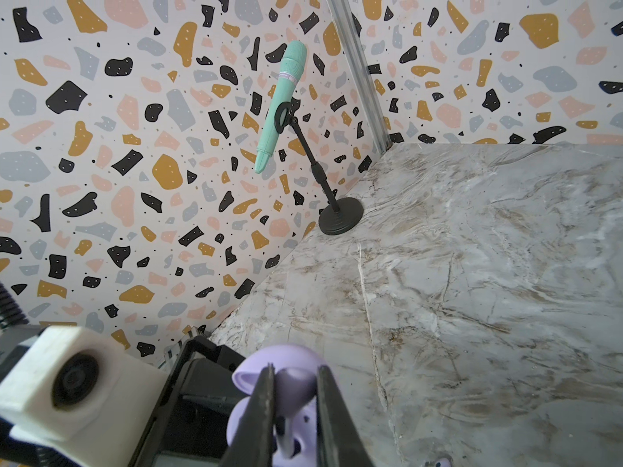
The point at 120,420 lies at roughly 13 centimeters from the camera.
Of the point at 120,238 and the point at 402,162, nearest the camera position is the point at 120,238.
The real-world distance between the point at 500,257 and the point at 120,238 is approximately 68 centimeters.
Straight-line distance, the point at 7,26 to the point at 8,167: 20 centimeters.
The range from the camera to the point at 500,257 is 41 centimeters.
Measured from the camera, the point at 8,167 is 40 centimeters away.
